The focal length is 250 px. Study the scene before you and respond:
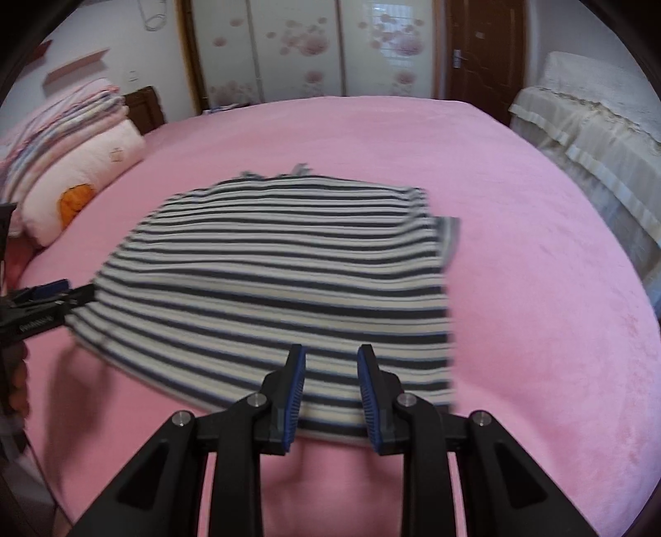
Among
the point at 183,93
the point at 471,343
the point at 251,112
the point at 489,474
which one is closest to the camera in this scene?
the point at 489,474

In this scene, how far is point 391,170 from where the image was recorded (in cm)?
34.7

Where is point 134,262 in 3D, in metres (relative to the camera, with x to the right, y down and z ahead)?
(-0.254, -0.031, 0.252)

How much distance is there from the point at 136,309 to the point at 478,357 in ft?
1.03

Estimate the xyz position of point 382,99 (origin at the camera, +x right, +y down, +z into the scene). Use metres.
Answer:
(0.235, -0.855, 0.909)

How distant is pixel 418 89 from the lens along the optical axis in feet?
4.40

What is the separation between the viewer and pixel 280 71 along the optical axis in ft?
4.52

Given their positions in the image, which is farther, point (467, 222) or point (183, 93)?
point (183, 93)

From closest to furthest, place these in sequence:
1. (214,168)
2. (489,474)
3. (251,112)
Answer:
(489,474) → (214,168) → (251,112)

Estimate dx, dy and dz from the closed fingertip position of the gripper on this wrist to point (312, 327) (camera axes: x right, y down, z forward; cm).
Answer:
(-1.5, -0.7, 5.1)

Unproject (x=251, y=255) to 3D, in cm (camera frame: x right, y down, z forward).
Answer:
(-7.5, -2.9, 23.0)

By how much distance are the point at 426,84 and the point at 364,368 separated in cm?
202.1

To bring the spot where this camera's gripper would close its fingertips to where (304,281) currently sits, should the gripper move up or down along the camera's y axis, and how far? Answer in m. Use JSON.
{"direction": "up", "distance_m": 0.040}

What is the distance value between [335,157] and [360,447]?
41.8cm

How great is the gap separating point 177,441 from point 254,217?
0.26 m

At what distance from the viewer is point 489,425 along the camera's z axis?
0.200 ft

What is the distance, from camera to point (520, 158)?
39.5 centimetres

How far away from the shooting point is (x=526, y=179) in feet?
1.07

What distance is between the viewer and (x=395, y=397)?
81 mm

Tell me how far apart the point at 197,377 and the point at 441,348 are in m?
0.17

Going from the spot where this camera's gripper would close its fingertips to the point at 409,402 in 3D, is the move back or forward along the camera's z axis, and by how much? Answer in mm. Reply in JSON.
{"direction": "back", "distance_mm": 53}

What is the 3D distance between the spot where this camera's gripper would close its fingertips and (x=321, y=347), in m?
0.04

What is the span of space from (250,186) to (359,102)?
84.8cm

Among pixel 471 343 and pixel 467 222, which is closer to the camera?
pixel 471 343

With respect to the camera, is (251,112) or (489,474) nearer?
(489,474)

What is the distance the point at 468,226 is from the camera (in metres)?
0.25

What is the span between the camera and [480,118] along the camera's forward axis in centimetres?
66.3
